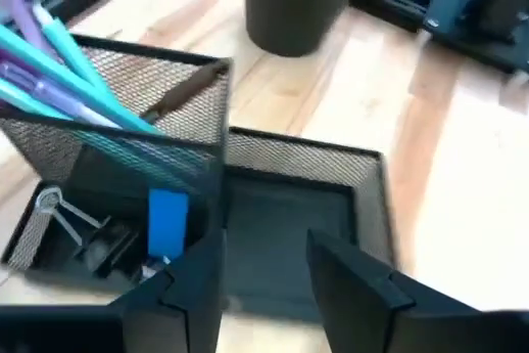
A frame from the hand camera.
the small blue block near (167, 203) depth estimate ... 0.180 meters
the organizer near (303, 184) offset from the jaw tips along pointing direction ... 0.133 meters
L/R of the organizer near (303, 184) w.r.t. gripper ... right
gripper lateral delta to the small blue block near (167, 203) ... left by 0.049 meters
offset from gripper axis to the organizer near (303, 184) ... right by 0.037 meters and down by 0.026 meters
